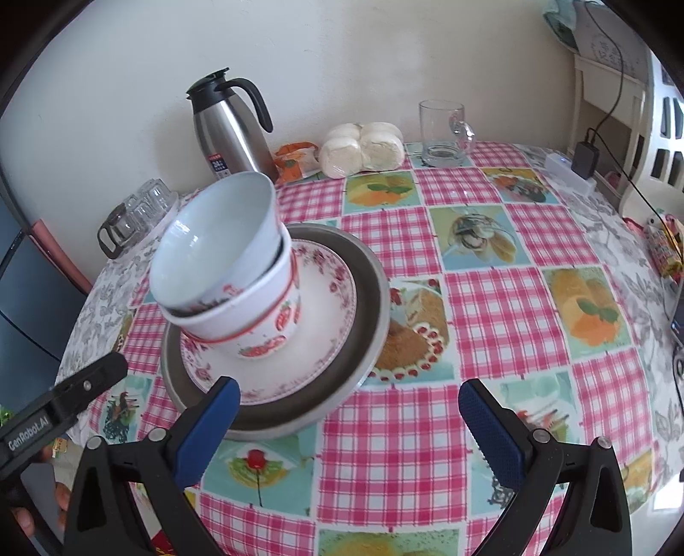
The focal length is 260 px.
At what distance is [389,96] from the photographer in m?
0.44

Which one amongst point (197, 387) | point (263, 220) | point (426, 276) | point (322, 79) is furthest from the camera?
point (322, 79)

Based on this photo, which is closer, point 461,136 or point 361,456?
point 361,456

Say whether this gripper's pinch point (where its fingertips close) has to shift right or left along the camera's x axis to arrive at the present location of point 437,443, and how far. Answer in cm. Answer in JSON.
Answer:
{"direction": "right", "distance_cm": 7.5}

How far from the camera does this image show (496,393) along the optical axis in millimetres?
197

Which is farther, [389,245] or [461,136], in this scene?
[461,136]

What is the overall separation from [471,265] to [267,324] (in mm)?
232

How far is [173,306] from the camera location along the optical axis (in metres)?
0.14

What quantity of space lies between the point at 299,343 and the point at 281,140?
53.8cm

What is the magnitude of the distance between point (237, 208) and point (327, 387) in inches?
5.94

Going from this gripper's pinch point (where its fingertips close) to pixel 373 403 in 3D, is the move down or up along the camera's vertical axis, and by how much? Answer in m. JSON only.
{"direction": "down", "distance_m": 0.054}

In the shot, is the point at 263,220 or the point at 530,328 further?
the point at 530,328

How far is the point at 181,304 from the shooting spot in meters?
0.13

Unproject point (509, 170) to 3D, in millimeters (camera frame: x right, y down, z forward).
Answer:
(303, -245, 375)

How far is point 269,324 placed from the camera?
7.03 inches

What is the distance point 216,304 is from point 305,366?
3.76 inches

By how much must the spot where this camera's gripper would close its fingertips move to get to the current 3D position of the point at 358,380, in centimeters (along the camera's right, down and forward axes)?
(0.7, 1.7, 4.3)

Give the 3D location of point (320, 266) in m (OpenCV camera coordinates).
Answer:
(-0.027, -0.036, 0.269)

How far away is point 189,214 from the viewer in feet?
0.60

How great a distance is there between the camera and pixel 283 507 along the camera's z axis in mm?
174

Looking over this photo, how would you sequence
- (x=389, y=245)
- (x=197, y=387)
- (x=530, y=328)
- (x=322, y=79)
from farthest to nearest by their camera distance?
(x=322, y=79), (x=389, y=245), (x=530, y=328), (x=197, y=387)

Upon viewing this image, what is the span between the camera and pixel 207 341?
0.17m

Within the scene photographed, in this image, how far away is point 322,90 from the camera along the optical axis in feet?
1.43

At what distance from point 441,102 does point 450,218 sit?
0.862 ft

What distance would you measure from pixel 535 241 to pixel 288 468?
0.39m

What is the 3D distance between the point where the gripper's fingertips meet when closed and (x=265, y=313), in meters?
0.08

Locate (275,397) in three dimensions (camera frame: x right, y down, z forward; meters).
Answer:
(-0.051, 0.069, 0.177)
